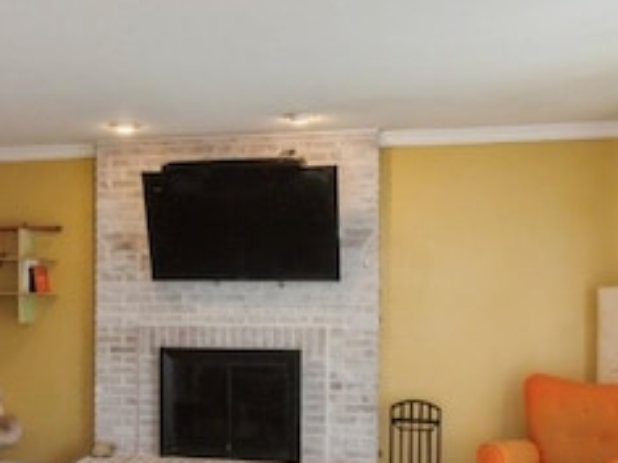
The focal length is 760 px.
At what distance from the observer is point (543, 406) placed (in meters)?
4.53

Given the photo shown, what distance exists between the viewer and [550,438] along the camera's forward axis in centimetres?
448

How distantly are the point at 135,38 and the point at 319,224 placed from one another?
2091mm

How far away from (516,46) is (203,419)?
3.20 meters

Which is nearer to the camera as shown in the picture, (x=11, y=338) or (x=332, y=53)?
(x=332, y=53)

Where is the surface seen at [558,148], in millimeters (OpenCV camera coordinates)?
(1579, -509, 5201)

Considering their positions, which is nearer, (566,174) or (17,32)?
(17,32)

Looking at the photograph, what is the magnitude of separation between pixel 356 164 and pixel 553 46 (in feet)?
6.25

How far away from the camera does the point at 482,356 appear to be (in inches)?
202

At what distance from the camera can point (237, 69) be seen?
12.4ft

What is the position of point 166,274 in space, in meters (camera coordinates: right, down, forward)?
(-1.02, 0.32, 5.29)

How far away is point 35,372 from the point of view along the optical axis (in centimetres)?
549

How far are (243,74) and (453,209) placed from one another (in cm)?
201

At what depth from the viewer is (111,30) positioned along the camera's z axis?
316 cm

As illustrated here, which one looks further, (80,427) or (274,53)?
(80,427)

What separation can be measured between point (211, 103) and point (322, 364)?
1.93 meters

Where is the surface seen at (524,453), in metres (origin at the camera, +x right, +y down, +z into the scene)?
(1.18, 1.25, 4.30)

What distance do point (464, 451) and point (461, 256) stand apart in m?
1.30

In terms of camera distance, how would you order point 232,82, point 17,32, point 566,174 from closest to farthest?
point 17,32
point 232,82
point 566,174

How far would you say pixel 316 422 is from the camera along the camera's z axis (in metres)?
5.14

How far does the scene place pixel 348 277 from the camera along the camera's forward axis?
5.25 metres

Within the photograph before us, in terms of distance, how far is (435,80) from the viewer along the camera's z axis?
406cm

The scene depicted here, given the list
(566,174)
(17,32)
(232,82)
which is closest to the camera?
(17,32)
